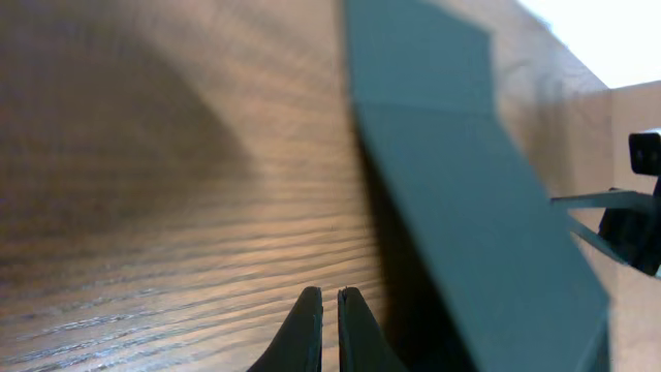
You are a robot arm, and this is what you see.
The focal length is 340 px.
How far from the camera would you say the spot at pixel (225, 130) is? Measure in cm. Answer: That's 13.4 cm.
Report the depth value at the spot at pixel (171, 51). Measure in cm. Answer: It's roughly 12.0 cm from the lens.
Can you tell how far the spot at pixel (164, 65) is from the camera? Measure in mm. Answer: It's roughly 119 mm from the lens.
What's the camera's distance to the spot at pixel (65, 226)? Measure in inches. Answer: Close to 3.9 in.
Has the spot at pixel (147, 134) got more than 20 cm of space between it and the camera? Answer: no
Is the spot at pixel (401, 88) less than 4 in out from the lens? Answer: no
